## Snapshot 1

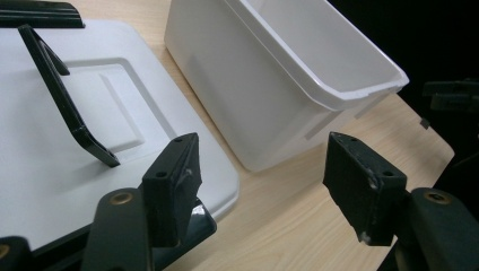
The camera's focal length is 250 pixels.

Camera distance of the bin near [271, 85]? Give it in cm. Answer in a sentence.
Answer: The depth at the bin near [271, 85] is 19.6 centimetres.
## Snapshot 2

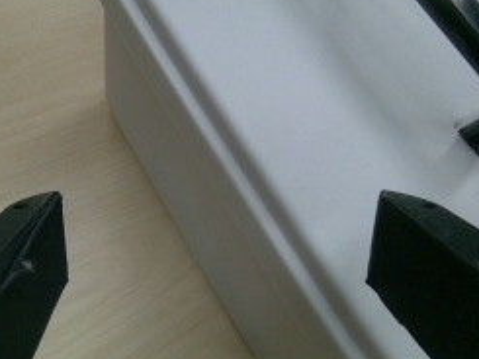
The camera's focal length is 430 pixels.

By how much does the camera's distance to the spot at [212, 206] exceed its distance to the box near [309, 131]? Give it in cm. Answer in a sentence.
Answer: Relative to the box near [309, 131], the spot at [212, 206] is further back by 4.1 centimetres.
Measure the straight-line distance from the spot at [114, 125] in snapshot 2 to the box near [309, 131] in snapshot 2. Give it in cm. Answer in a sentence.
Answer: The vector from the spot at [114, 125] in snapshot 2 to the box near [309, 131] in snapshot 2 has a length of 16.7 centimetres.
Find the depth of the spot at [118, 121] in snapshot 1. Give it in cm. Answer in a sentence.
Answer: The spot at [118, 121] in snapshot 1 sits 19.9 centimetres from the camera.
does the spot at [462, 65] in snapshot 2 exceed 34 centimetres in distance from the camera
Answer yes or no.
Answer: No
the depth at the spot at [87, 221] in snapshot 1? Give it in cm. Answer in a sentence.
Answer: From the lens, the spot at [87, 221] in snapshot 1 is about 14.9 centimetres away.
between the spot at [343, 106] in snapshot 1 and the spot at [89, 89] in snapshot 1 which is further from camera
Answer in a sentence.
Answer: Of the spot at [343, 106] in snapshot 1 and the spot at [89, 89] in snapshot 1, the one farther from the camera is the spot at [89, 89] in snapshot 1.
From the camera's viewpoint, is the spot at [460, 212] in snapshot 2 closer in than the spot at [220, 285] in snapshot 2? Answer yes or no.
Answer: Yes
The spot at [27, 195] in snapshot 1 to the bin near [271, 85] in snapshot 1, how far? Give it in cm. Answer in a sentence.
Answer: As the crow flies, the spot at [27, 195] in snapshot 1 to the bin near [271, 85] in snapshot 1 is 17.6 centimetres.
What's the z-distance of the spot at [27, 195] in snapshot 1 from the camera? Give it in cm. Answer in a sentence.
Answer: Looking through the camera, the spot at [27, 195] in snapshot 1 is about 14.3 centimetres away.
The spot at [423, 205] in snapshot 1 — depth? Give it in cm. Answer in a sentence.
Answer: Looking through the camera, the spot at [423, 205] in snapshot 1 is about 6.3 centimetres away.
